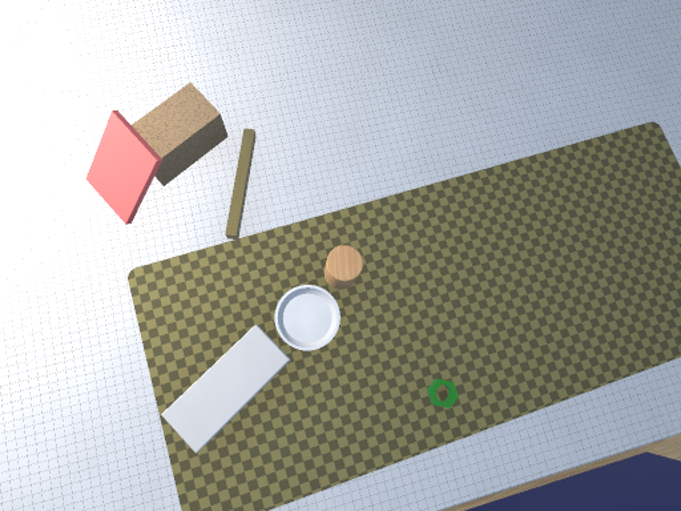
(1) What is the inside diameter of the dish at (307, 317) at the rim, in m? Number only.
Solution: 0.06
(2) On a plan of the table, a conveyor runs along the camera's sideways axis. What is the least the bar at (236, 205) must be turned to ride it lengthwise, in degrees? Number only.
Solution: 83
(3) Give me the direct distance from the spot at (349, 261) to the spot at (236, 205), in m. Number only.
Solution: 0.14
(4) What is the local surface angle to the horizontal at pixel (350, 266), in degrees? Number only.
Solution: 0
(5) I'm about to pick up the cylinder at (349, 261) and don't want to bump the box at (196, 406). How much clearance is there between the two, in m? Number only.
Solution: 0.08
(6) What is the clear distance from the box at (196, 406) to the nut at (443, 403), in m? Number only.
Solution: 0.14
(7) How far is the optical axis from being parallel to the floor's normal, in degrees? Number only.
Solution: 14
